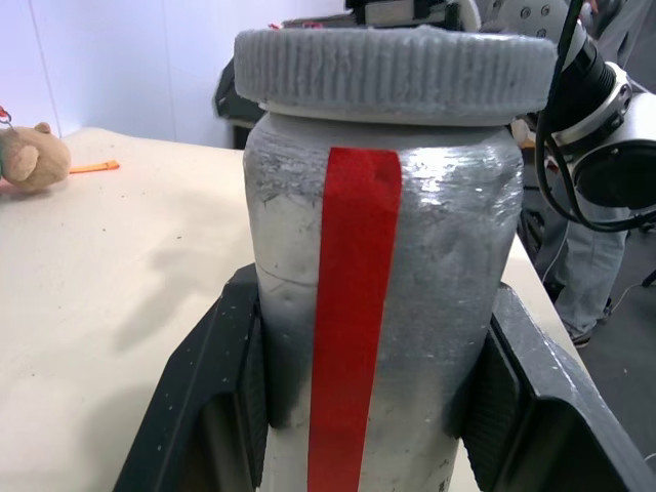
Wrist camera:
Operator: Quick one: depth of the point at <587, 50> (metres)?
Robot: Around 0.244 m.
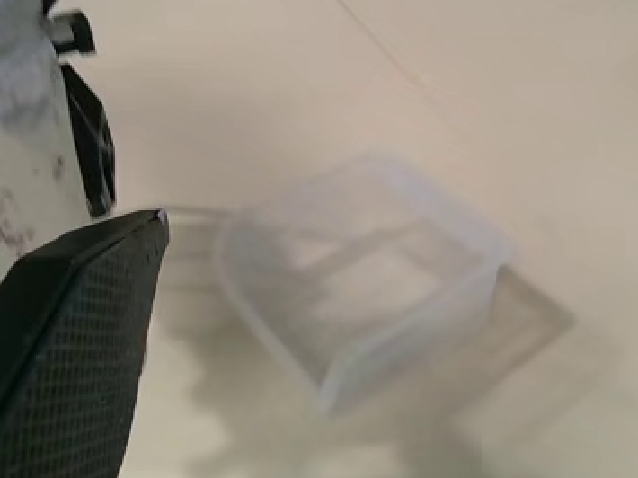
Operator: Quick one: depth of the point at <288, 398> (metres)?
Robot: Around 0.323 m.
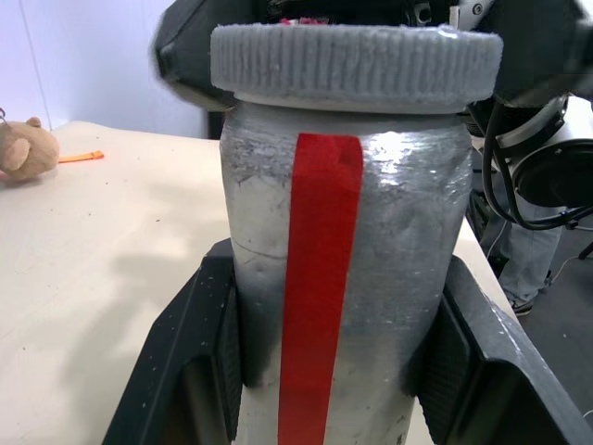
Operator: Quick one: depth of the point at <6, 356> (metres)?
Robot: Around 0.267 m.
